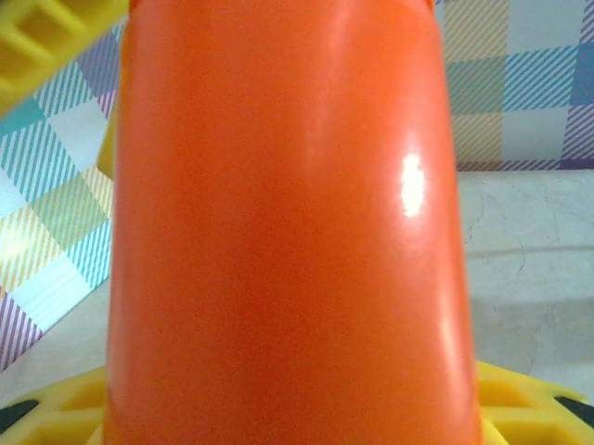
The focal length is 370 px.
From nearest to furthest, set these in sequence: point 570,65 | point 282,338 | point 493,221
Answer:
1. point 282,338
2. point 493,221
3. point 570,65

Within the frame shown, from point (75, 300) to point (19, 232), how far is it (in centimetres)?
13.3

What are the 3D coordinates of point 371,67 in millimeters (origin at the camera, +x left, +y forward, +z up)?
(-11, 49, 21)

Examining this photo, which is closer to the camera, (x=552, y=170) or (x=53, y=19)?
(x=53, y=19)

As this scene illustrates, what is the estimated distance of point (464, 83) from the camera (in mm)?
592

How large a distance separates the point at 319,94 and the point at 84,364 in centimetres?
51.4

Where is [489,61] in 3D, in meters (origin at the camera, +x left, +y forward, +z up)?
(-0.307, 0.559, 0.252)

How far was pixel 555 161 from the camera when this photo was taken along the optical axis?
598 millimetres

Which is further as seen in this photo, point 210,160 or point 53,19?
point 53,19

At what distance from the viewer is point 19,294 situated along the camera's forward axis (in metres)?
0.493

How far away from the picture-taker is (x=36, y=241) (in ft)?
1.674

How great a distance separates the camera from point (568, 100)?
1.786ft

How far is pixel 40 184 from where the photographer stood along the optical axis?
514 mm

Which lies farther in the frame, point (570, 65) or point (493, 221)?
point (570, 65)

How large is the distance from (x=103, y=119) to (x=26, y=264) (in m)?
0.255

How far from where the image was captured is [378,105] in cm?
4.9

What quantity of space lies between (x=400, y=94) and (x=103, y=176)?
0.638 metres

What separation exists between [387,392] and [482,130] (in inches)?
26.69

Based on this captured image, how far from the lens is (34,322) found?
1.673 ft

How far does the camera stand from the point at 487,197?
534mm

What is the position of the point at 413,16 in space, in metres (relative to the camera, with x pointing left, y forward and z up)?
(-0.017, 0.052, 0.030)

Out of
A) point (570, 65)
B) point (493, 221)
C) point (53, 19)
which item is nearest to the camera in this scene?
point (53, 19)

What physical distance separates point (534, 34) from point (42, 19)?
0.638 meters
